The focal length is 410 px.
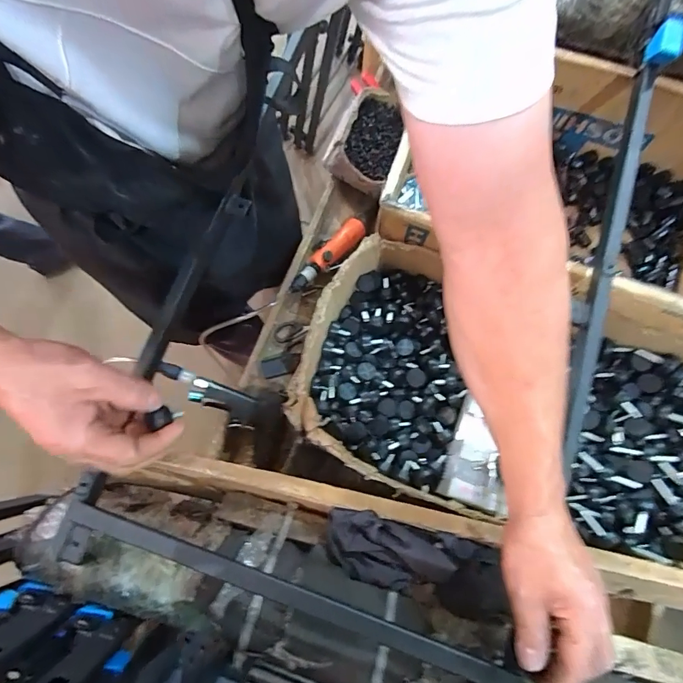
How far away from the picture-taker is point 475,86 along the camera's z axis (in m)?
0.252

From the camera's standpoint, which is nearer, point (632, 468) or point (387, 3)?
point (387, 3)

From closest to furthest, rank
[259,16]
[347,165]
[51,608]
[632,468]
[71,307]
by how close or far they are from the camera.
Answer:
[259,16] → [51,608] → [632,468] → [347,165] → [71,307]

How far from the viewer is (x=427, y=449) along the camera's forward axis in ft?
1.943

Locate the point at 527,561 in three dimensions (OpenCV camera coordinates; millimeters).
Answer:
(162, 193, 349)

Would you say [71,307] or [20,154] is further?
[71,307]

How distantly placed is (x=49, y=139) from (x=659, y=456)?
782 mm

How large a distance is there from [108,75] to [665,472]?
2.515 ft

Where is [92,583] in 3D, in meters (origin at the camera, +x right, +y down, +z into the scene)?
(-0.269, 0.263, 0.424)

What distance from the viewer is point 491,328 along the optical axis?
0.340 meters

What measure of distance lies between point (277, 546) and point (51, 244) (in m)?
1.472

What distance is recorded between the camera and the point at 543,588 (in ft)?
1.125

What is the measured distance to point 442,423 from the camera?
0.606m

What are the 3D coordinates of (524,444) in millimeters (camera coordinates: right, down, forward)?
(160, 92, 356)

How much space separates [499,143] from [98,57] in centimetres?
26.6

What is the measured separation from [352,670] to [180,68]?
0.572 meters

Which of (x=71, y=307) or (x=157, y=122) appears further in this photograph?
(x=71, y=307)

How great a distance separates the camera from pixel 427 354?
25.34 inches

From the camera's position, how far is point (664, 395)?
0.615 metres

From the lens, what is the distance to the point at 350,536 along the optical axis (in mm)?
465

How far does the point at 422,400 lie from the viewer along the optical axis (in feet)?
2.002

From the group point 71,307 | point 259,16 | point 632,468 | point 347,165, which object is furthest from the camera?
point 71,307
